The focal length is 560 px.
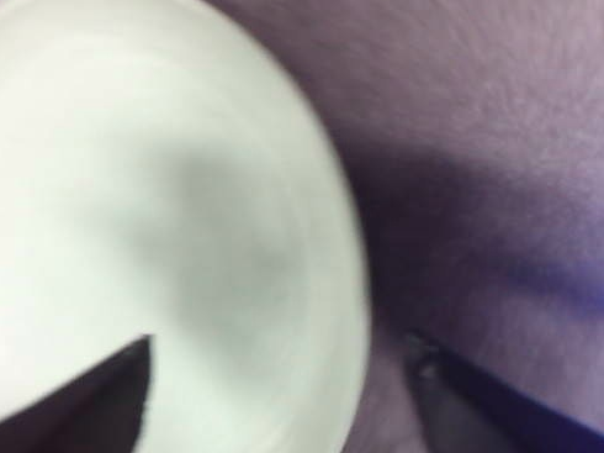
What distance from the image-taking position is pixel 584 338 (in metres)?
0.150

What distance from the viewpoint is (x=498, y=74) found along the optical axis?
151mm

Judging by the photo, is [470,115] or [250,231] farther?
[250,231]

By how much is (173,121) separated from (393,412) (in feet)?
0.401

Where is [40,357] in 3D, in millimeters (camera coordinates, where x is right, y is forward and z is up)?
(-110, 231, -55)

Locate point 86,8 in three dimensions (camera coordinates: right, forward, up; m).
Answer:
(-0.070, 0.181, 0.071)

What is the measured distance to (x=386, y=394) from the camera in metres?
0.116

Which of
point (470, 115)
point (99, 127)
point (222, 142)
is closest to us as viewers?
point (470, 115)

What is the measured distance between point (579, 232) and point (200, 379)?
13.0cm

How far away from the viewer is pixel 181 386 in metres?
0.199

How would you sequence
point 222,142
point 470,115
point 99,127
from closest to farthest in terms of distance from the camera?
point 470,115 < point 222,142 < point 99,127

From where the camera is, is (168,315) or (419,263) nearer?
(419,263)

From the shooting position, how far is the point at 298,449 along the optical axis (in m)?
0.181

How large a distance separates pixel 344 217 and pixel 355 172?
0.59 inches

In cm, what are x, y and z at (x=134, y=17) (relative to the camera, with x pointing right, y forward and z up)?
(-5.2, 17.6, 6.5)

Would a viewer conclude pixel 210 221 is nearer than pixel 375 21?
No

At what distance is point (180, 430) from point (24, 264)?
0.312 feet

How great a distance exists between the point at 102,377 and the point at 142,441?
0.046ft

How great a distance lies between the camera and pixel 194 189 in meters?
0.189

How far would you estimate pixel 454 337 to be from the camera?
0.162 metres

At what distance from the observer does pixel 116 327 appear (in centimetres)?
21.0

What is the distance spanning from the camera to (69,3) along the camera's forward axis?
0.182 meters
